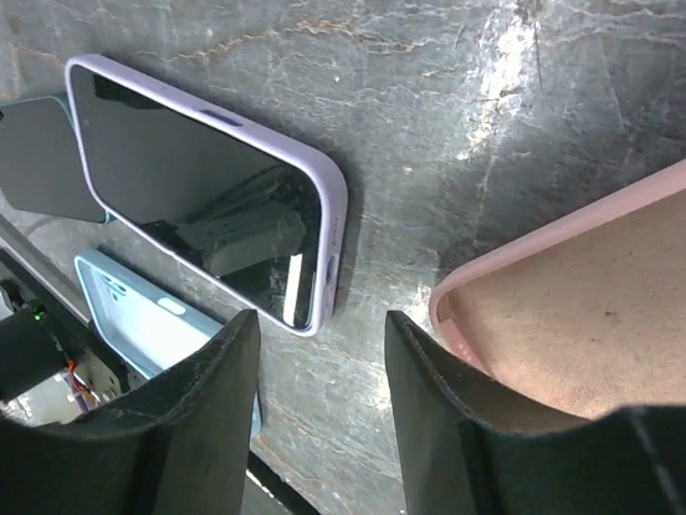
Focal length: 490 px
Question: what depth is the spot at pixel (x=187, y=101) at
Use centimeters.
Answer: 17.7 centimeters

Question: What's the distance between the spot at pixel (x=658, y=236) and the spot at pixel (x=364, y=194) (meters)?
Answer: 0.080 meters

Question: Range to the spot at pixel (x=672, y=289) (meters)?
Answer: 0.112 meters

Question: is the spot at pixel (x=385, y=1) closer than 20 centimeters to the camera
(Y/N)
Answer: Y

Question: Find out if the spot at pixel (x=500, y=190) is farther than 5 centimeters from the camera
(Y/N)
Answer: Y

